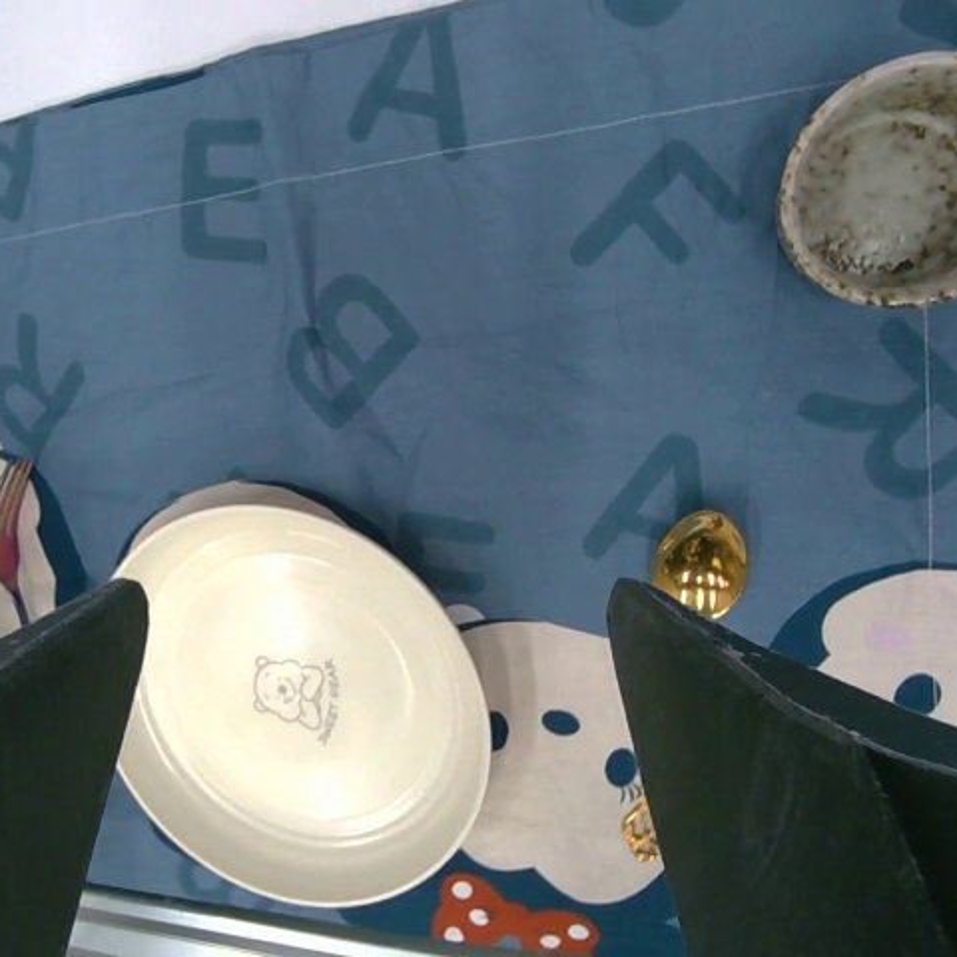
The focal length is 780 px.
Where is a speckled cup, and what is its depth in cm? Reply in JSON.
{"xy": [906, 188], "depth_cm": 25.9}
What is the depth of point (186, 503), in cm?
37.3
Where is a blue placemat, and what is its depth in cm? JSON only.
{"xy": [441, 270], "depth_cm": 31.6}
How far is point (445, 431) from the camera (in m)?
0.328
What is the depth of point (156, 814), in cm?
39.0
